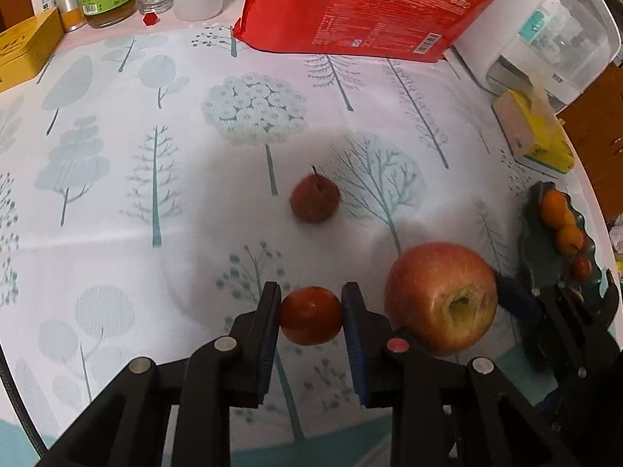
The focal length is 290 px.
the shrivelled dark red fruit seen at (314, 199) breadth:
32 millimetres
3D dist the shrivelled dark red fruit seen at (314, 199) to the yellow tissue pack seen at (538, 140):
307 millimetres
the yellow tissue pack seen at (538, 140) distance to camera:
256 millimetres
